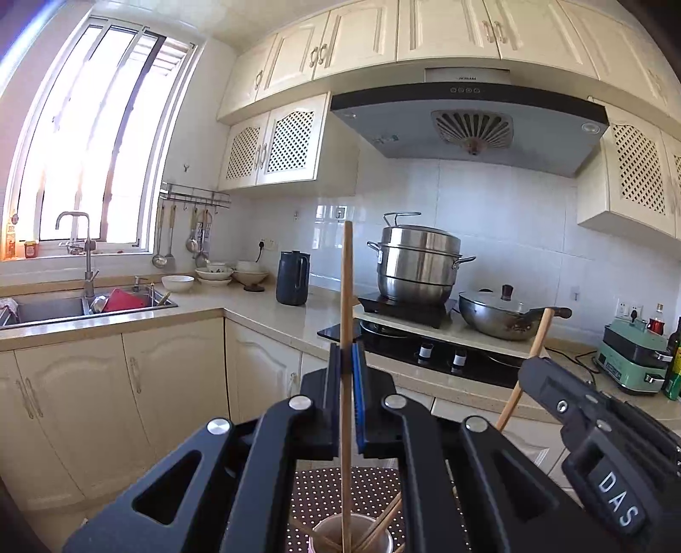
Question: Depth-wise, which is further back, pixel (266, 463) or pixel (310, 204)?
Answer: pixel (310, 204)

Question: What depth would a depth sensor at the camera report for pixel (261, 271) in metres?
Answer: 1.49 m

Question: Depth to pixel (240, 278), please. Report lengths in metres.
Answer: 1.41 m

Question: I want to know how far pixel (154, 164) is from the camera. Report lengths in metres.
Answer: 1.04 m

